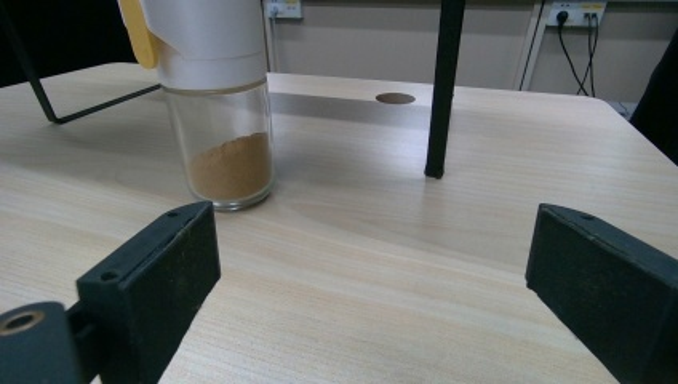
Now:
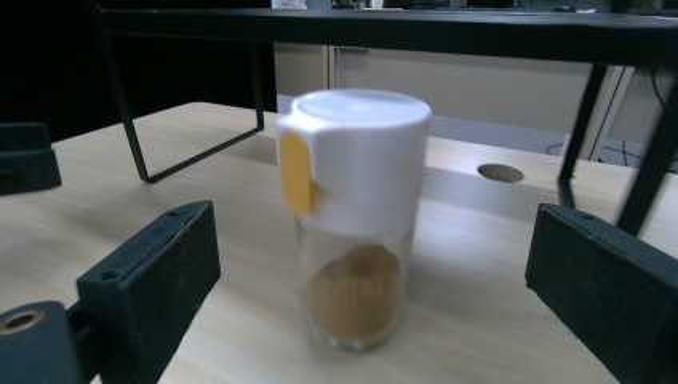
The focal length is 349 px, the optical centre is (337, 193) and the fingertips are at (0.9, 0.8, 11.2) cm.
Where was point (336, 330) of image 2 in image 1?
[216, 194]
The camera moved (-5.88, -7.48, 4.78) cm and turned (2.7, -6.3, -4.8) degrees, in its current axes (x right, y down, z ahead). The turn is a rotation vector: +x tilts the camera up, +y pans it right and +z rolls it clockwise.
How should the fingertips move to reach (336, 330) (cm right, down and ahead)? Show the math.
Match in image 1: (216, 194)
Lens distortion: small
With the camera's turn undone = (216, 194) rotated by (-2.7, 6.3, 4.8) degrees = (257, 202)
Disparity in y = 202 − 330 = -128 px
Pixels from centre = 202 − 193 = 9 px
Depth = (focal length × move down − pixels from centre × move ahead) ÷ disparity = (349 × (-7.48) − 9 × 4.78) ÷ (-128) = (-2610.52 − 43.02) ÷ (-128) = -2653.54 ÷ (-128) = 20.7 cm
Right of the camera = (x − centre x) × depth ÷ focal length = (336 − 337) × 20.7 ÷ 349 = -0.1 cm
Down from the camera = (y − centre y) × depth ÷ focal length = (330 − 193) × 20.7 ÷ 349 = 8.1 cm
From the fingertips = (right, down, depth) − fingertips = (-0.1, 8.1, 20.7) − (0.9, 0.8, 11.2) = (-1.0, 7.3, 9.5) cm
Is that point where the fingertips would close? no
